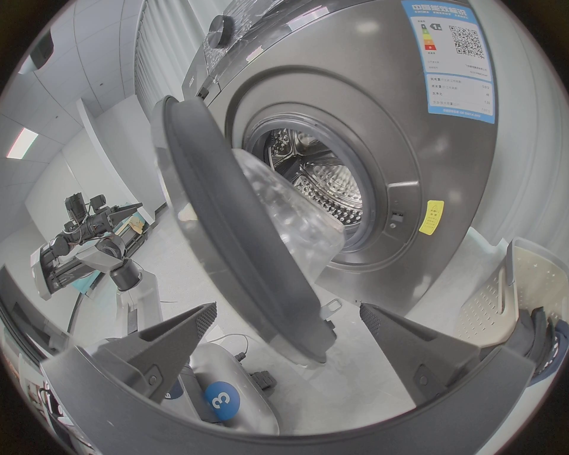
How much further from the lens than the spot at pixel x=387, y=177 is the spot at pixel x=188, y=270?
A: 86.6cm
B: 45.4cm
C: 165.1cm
A
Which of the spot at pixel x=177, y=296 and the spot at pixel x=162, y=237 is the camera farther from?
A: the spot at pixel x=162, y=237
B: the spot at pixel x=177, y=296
A
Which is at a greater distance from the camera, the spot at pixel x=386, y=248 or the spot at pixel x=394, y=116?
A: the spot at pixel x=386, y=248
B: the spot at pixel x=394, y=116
A
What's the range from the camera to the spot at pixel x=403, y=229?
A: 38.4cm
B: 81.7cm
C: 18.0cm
C
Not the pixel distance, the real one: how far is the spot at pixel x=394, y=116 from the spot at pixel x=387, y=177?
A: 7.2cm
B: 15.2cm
A
